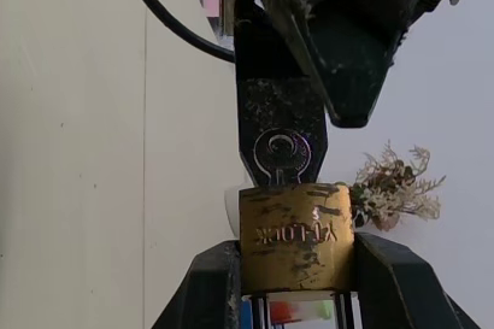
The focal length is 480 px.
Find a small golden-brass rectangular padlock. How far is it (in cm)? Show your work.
Position in the image: (297, 236)
Edge pixels: (240, 239), (353, 236)
Size in pixels = √((353 − 240)² + (239 − 236)²) = 113 px
True size ≈ 2.4 cm
Distance from the camera = focal length × true size / size in pixels = 480 × 2.4 / 113 = 10.2 cm
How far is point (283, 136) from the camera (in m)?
0.117
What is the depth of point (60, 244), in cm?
27.2
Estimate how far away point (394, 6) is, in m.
0.080
